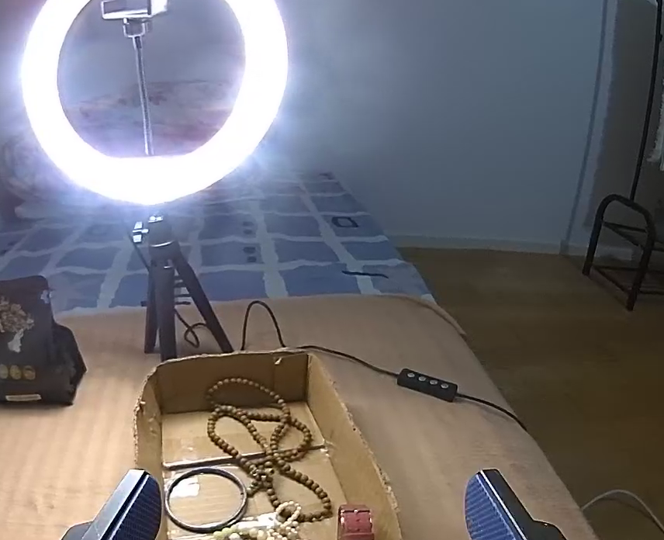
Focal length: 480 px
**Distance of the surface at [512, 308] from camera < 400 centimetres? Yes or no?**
Yes

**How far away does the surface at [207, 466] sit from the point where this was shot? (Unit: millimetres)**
385

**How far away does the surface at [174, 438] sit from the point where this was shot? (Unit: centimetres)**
41.4

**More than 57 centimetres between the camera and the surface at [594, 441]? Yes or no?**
Yes

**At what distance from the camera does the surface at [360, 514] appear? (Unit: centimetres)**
28.9

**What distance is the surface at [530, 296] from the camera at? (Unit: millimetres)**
1604

